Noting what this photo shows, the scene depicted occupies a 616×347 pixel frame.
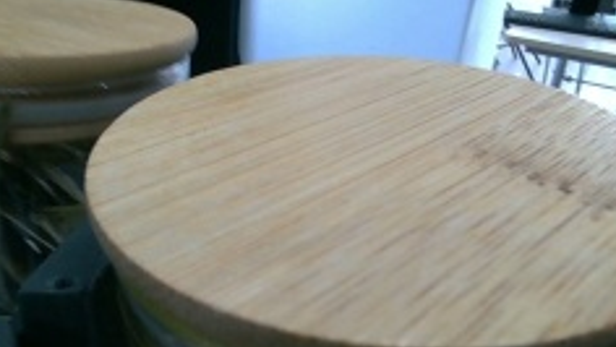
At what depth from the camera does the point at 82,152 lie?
108 mm

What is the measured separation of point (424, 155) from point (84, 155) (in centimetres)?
6.8

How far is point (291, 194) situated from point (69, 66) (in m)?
0.055

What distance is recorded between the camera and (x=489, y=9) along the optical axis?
1.785 metres

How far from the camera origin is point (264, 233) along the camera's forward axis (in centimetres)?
5.6

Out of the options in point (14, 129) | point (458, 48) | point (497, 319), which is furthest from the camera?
point (458, 48)

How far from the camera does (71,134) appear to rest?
104mm

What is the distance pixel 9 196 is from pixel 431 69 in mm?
80

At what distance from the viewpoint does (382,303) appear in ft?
0.159

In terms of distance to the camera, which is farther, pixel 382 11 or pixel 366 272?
pixel 382 11

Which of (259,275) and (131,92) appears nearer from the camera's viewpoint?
(259,275)

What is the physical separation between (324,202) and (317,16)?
177.3 cm

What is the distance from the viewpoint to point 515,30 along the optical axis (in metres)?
1.386

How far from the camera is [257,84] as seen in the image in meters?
0.088

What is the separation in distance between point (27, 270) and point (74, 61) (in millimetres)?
44

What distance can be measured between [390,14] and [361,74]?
1671 mm

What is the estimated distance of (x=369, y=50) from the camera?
1.748 meters

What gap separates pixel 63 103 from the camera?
0.100 meters

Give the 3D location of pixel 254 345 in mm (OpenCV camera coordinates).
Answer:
(-4, 14, 47)

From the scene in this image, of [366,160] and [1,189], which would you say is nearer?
[366,160]

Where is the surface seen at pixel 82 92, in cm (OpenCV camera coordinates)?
(-4.0, -1.4, 10.0)

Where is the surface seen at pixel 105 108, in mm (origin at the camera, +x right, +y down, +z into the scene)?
(-37, -12, 105)

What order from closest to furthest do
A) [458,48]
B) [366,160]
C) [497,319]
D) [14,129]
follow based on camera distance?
[497,319]
[366,160]
[14,129]
[458,48]
